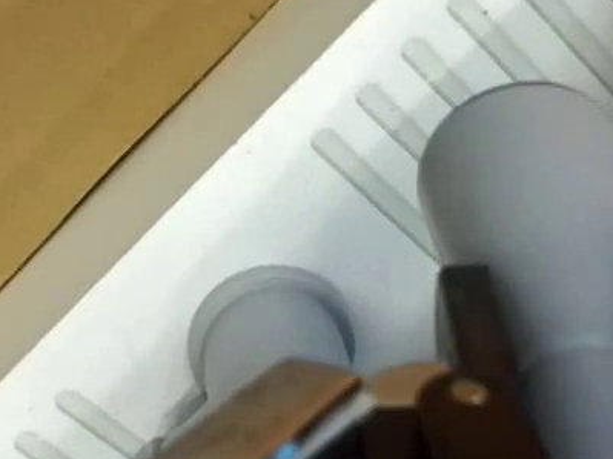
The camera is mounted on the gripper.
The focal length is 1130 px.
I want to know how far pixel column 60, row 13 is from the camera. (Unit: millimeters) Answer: 395
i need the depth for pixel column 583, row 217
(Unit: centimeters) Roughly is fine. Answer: 17
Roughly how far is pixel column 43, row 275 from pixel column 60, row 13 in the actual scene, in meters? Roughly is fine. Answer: 0.09
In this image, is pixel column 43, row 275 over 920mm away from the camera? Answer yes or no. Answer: No
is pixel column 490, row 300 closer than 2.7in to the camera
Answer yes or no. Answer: No
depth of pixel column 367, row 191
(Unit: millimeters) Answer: 329
